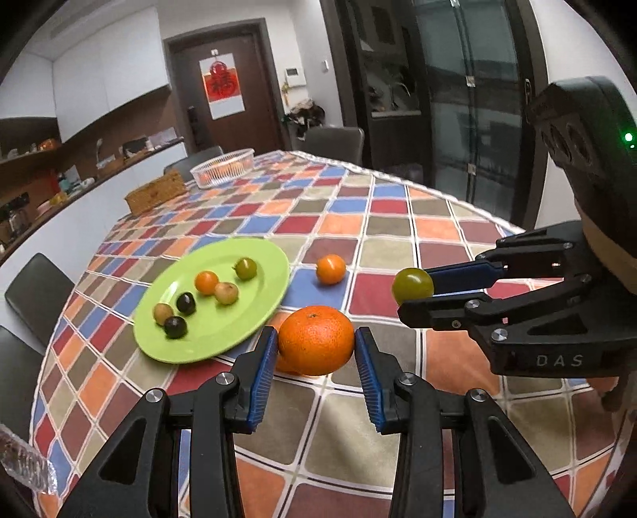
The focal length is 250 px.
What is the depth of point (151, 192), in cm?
76.5
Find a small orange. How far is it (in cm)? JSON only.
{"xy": [317, 335], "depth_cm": 11.2}
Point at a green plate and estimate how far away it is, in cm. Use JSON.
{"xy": [215, 328], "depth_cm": 24.5}
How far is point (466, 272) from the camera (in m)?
0.13
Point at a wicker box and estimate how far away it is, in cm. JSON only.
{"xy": [167, 187], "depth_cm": 79.3}
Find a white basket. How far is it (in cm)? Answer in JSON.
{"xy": [231, 166], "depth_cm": 79.6}
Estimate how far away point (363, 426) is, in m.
0.15
